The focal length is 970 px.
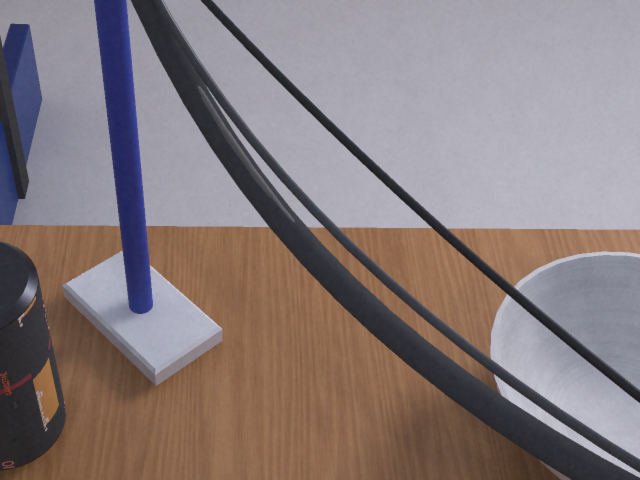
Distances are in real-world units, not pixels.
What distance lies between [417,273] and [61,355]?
24.0cm

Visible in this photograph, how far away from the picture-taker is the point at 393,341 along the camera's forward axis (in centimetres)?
40.9

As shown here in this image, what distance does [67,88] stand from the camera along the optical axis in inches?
90.40

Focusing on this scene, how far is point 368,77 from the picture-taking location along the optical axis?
2404 mm

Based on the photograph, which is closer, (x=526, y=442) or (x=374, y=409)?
(x=526, y=442)

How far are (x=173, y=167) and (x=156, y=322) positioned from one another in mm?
1552

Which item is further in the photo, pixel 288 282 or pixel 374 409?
pixel 288 282

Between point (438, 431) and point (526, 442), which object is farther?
point (438, 431)

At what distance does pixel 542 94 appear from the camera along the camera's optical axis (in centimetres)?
240.1

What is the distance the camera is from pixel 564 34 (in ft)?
8.525

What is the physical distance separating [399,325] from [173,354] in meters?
0.214

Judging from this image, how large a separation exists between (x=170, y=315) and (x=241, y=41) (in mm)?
255

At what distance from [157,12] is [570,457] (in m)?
0.254

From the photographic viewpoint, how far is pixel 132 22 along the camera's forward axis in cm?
250.8

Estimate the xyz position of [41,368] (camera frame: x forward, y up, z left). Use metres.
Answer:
(0.504, -0.066, 0.144)

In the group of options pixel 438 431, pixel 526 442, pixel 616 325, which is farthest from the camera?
pixel 616 325

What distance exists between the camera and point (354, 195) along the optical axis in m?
2.096

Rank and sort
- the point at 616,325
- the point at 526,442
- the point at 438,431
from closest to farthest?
the point at 526,442
the point at 438,431
the point at 616,325

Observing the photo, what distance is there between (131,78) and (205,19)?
83.60 inches

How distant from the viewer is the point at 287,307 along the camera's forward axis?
636 mm

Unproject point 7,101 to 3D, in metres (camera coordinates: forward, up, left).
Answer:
(1.860, 0.264, 0.597)

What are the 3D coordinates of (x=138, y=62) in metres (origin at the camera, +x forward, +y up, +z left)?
(2.387, 0.435, 0.445)

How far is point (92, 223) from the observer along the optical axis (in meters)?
1.986
